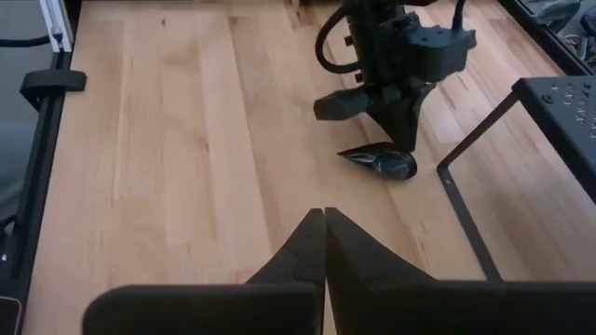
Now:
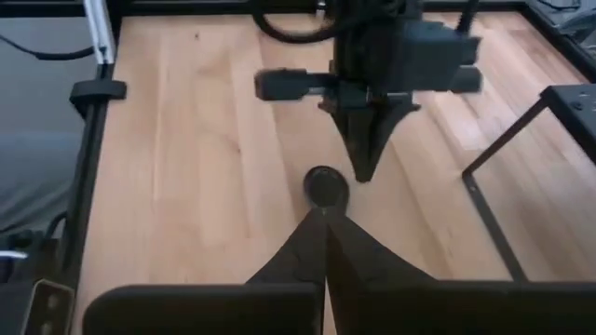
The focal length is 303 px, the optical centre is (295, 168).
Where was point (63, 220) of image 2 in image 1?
[12, 223]
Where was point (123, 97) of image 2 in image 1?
[82, 88]
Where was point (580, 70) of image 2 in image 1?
[555, 59]
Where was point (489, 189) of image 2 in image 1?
[463, 182]
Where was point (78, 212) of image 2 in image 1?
[30, 215]
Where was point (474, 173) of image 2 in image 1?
[449, 166]
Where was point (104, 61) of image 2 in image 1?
[60, 49]
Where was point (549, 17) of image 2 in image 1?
[528, 6]
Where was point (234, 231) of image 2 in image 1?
[200, 231]
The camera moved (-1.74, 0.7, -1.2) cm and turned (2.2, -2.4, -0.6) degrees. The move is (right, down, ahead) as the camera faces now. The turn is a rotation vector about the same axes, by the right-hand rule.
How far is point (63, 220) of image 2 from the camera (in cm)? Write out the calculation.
In image 1: (12, 223)
Lens distortion: small
Corrected for the turn = (12, 223) rotated by (-2.2, 2.4, 0.6) degrees = (32, 230)
Parallax in x = 32 − 63 = -31 px
Pixels from centre = 32 − 295 = -263 px
Depth = (focal length × move right − pixels from centre × move ahead) / parallax = (303 × (-1.74) − (-263) × (-1.2)) / (-31) = (-527.22 − 315.6) / (-31) = -842.82 / (-31) = 27.2 cm
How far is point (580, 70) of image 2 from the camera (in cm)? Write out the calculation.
In image 1: (555, 59)
Lens distortion: small
Corrected for the turn = (555, 59) rotated by (-2.2, 2.4, 0.6) degrees = (575, 71)
Parallax in x = 575 − 580 = -5 px, too small to triangulate
Estimated depth ≈ 50.0 cm
